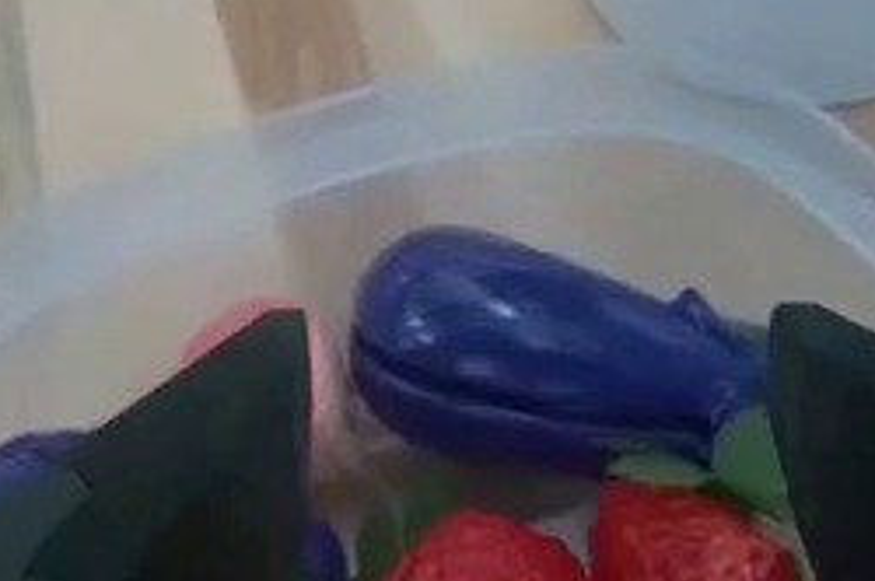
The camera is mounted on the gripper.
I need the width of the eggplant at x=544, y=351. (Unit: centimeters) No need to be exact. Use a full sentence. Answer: The eggplant at x=544, y=351 is roughly 3 centimeters across.
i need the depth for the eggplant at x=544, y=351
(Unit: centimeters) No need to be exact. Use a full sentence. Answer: The eggplant at x=544, y=351 sits 16 centimeters from the camera.
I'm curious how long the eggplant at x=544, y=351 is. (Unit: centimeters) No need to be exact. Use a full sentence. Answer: The longest side of the eggplant at x=544, y=351 is approximately 6 centimeters.
